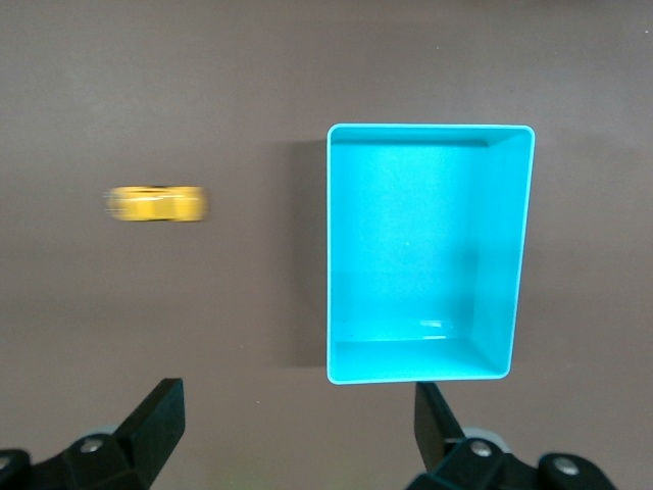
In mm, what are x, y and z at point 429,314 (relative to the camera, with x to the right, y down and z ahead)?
(153, 104, 602)

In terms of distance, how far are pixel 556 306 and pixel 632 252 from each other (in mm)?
141

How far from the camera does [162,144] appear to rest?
1.749 ft

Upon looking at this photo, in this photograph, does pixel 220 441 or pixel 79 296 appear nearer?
pixel 79 296

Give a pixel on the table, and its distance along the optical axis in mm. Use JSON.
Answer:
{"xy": [298, 409], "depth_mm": 621}

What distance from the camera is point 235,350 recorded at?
595 mm

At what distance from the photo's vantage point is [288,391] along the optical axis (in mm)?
614

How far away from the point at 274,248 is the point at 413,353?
251 mm

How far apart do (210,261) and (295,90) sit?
26.6 cm

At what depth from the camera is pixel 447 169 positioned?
562 millimetres

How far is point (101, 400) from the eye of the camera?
59.9cm

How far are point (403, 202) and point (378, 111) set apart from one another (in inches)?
5.15

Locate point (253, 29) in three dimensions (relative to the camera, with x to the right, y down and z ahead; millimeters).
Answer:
(-99, -284, 512)

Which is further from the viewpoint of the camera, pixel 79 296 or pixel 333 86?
pixel 79 296

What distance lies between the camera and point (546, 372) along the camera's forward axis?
634mm

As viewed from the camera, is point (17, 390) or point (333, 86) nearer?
point (333, 86)

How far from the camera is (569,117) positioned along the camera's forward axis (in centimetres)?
55.8

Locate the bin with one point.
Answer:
[330, 256]

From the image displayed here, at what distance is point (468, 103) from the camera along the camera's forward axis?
1.790ft
